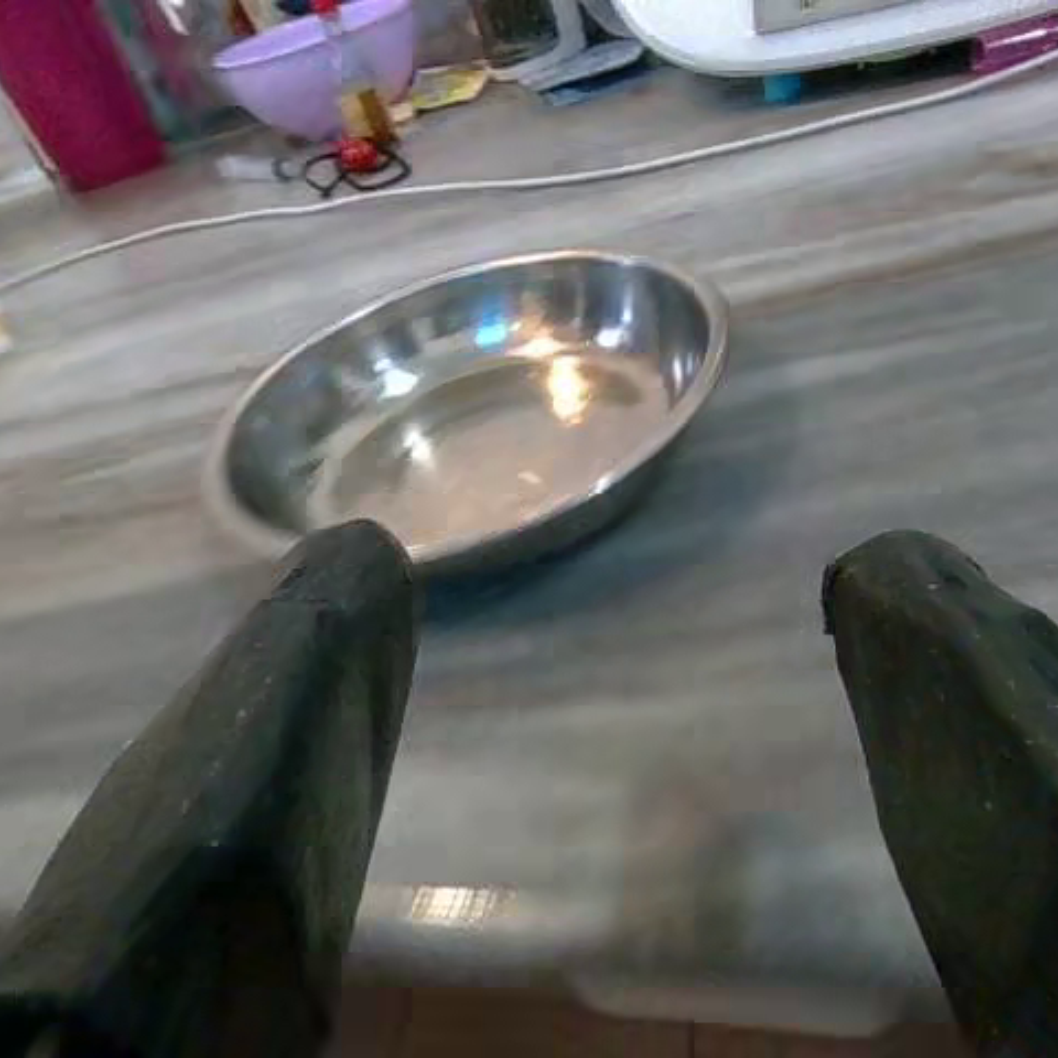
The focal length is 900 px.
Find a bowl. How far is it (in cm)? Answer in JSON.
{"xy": [472, 411], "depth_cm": 26.3}
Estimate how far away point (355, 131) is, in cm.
50.5
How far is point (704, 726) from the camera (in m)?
0.158
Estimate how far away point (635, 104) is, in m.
0.460
